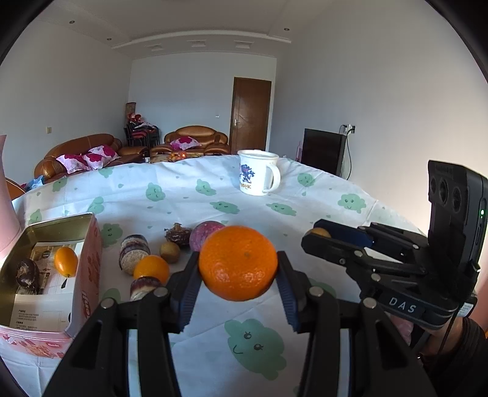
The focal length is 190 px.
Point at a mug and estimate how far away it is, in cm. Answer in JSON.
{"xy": [260, 178], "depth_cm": 42.1}
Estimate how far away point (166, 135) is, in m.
3.674
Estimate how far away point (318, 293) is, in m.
0.074
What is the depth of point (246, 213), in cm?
35.0
